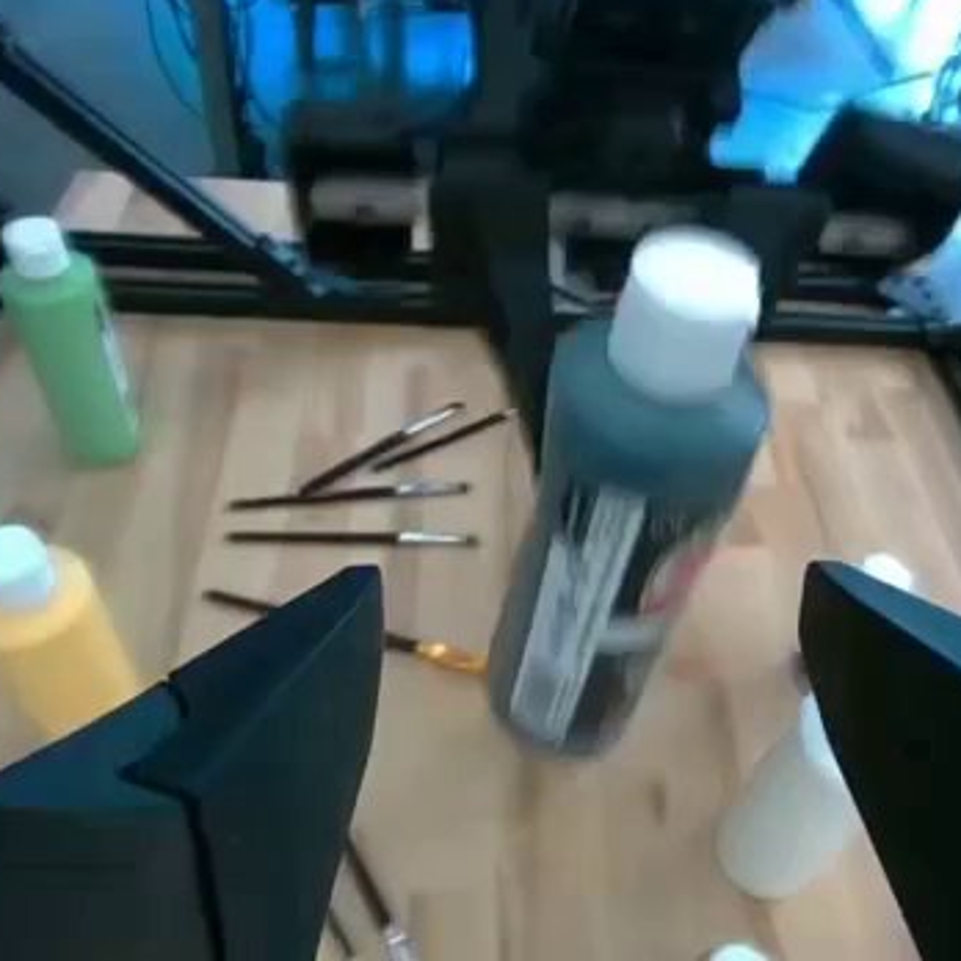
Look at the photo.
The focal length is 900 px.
In a mirror-image copy of this picture, where would the white cap at <688, 299> be relative to the yellow bottle at <31, 614>: left or right? -> left
If the camera faces along -z, as in OpenGL, which would have the smaller z coordinate, the yellow bottle at <31, 614> or the blue-grey bottle at <658, 410>? -> the yellow bottle
If a cord tied at the lens exactly reached the yellow bottle at <31, 614>, would it be too short for the blue-grey bottle at <658, 410>? -> no
Were the blue-grey bottle at <658, 410> swapped with the yellow bottle at <31, 614>, would the blue-grey bottle at <658, 410> move toward the left side of the frame? -> yes
